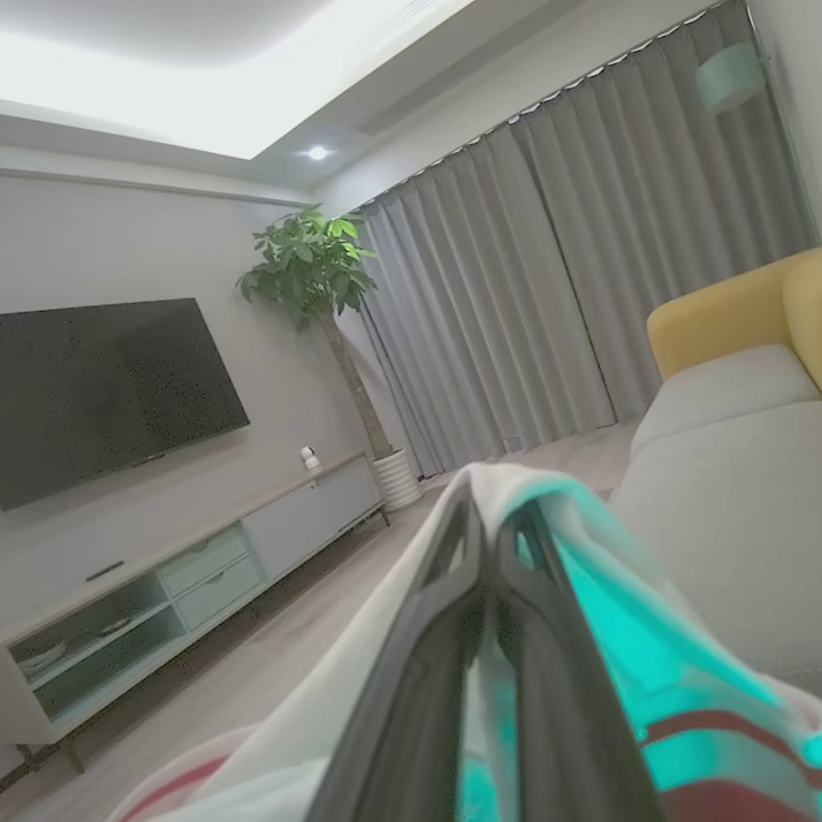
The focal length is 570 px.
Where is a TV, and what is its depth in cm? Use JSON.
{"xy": [89, 388], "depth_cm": 244.9}
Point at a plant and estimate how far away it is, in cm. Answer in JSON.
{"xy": [309, 276], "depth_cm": 350.8}
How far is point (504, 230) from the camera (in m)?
3.767
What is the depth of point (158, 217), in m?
3.035
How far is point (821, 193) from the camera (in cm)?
275.2
